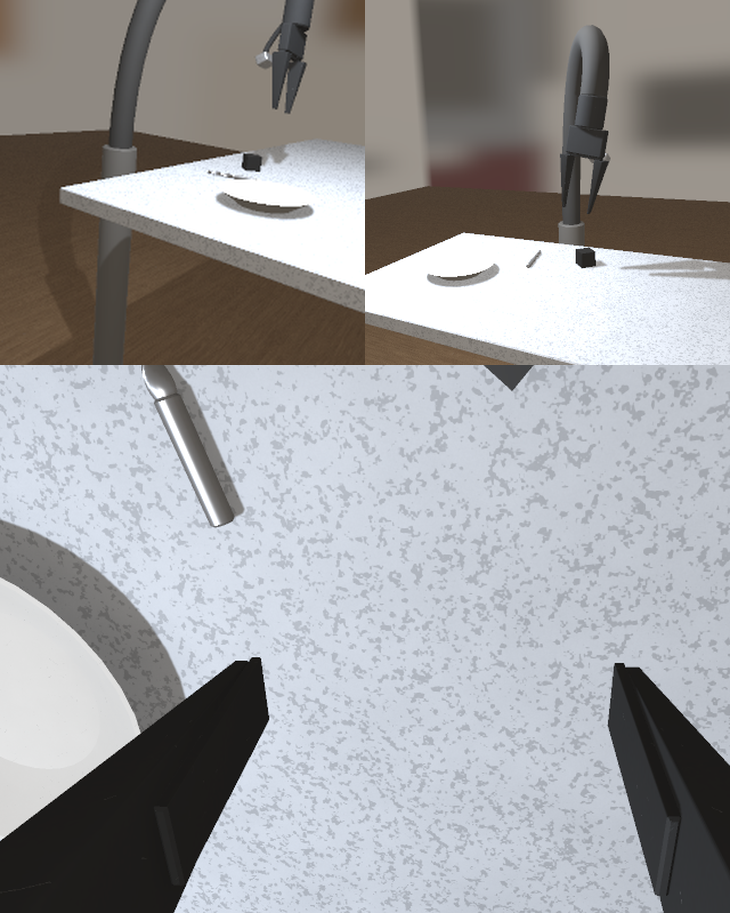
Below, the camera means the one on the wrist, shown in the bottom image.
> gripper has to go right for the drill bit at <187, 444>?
No.
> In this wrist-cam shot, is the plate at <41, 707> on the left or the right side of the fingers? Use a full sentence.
From the hand's current position, the plate at <41, 707> is to the left.
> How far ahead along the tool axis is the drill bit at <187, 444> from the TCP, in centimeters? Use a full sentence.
The forward distance from the fingertips along the gripper's axis to the drill bit at <187, 444> is 16.2 cm.
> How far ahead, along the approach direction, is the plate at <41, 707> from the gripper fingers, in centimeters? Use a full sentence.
Along where the gripper points, the separation between its tips and the plate at <41, 707> is 19.2 cm.
